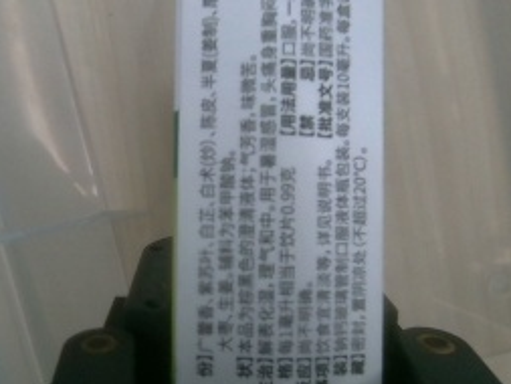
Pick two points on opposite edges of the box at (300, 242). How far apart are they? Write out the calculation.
Real size ≈ 3.2 cm
Edge pixels: (174, 242), (382, 242)
Size in pixels = 382 - 174 = 208 px
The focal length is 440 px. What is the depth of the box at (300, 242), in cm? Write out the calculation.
Distance = focal length · real size / size in pixels = 440 · 3.2 / 208 = 6.8 cm
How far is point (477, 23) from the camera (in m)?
0.167
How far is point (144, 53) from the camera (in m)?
0.167
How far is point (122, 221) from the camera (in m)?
0.176
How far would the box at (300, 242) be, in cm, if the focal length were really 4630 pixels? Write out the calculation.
Distance = focal length · real size / size in pixels = 4630 · 3.2 / 208 = 71.2 cm
